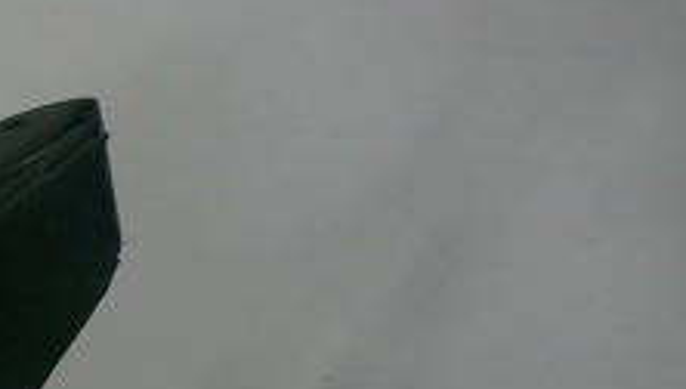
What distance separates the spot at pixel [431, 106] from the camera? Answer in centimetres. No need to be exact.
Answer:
23 cm.
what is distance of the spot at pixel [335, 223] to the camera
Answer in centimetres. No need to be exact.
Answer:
21 cm.
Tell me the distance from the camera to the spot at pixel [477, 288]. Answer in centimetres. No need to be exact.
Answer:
20 cm.
